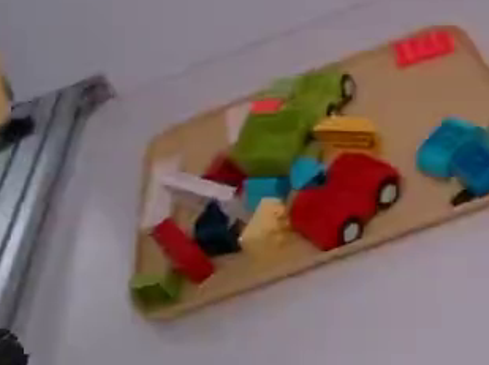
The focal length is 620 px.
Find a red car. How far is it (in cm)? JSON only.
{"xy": [345, 199], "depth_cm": 51.8}
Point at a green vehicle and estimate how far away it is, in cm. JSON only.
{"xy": [284, 127], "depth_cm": 60.5}
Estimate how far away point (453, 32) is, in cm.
68.8
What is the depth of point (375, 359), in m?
0.43
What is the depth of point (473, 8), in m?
0.72
